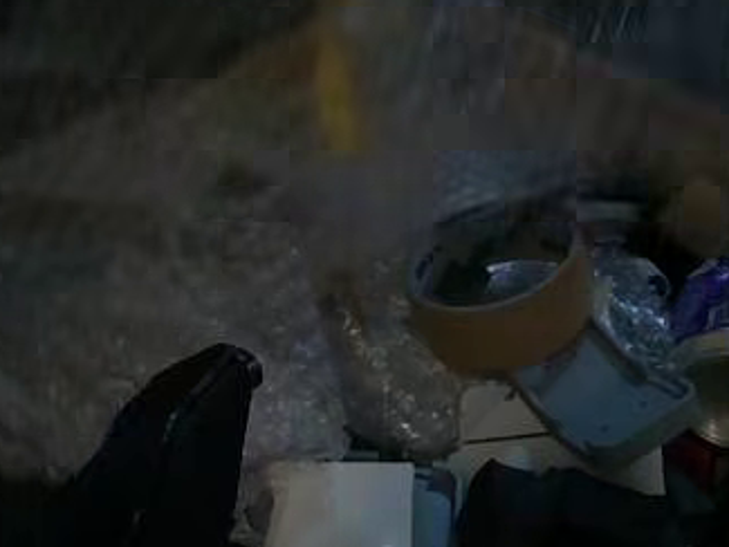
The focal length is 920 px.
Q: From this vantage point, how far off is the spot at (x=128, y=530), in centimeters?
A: It's roughly 8 cm from the lens.
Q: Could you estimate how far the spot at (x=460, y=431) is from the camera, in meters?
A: 0.35 m.
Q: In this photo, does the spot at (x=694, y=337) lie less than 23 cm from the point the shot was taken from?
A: no
